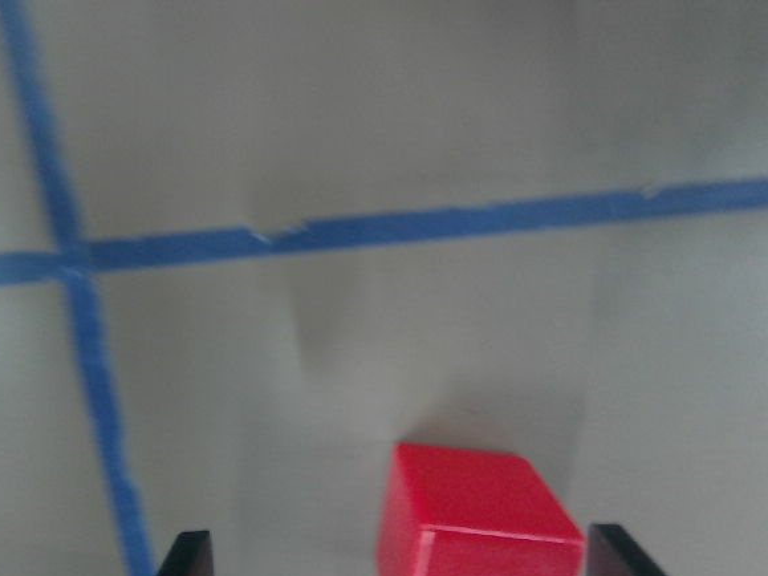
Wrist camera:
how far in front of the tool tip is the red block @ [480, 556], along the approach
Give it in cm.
About 1.3 cm.
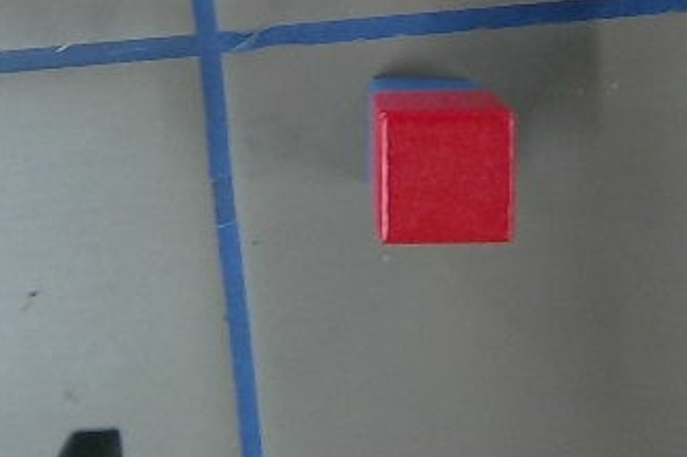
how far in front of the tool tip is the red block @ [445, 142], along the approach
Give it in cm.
About 18.7 cm.
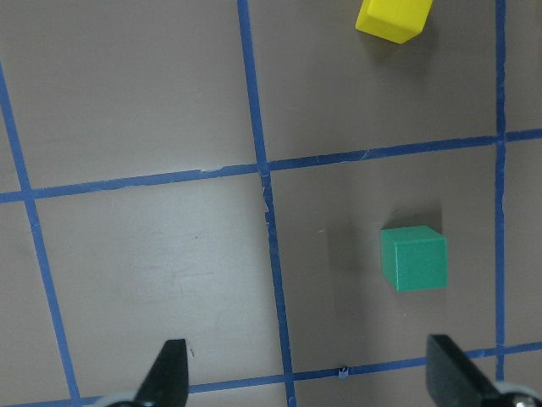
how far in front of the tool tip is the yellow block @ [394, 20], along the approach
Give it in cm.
About 19.1 cm.
